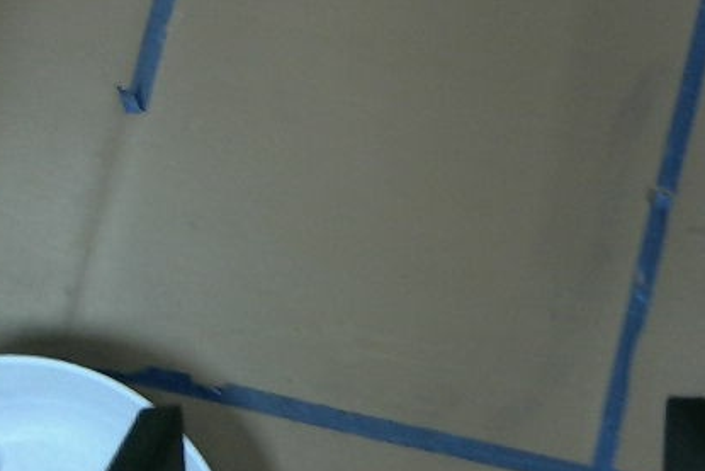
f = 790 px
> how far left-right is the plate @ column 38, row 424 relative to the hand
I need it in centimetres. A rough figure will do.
Left: 16 centimetres.
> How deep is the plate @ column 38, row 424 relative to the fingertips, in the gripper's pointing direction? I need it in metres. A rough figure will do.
0.19 metres.
